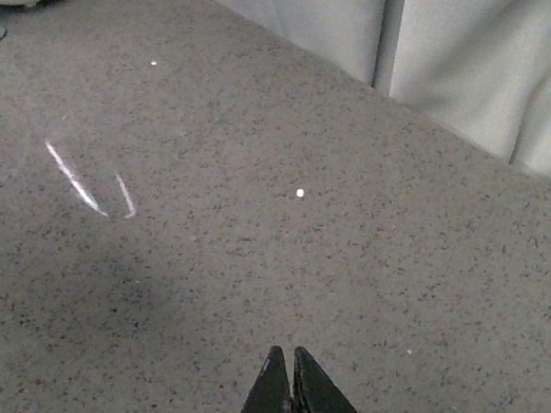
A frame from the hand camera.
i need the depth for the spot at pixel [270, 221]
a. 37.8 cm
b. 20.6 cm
a.

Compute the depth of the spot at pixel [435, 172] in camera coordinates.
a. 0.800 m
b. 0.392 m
b.

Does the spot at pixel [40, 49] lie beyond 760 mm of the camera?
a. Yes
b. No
b.

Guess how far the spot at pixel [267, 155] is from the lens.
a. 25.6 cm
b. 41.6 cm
b.

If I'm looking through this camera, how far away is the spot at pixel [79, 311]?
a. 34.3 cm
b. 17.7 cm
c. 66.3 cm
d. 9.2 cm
a.

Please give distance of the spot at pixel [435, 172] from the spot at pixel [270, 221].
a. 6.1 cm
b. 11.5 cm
b.

